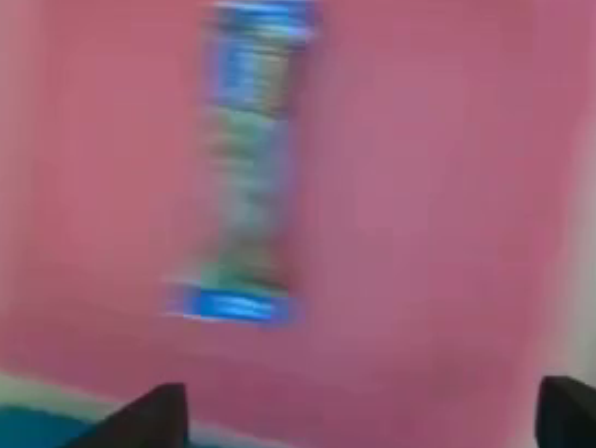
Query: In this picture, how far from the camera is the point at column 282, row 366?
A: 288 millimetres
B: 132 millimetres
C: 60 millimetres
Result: A: 288 millimetres
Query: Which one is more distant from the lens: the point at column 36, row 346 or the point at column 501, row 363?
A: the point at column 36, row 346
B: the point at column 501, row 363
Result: A: the point at column 36, row 346
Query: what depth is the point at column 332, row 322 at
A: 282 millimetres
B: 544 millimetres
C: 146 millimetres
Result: A: 282 millimetres
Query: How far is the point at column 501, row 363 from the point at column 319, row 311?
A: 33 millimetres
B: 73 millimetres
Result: B: 73 millimetres
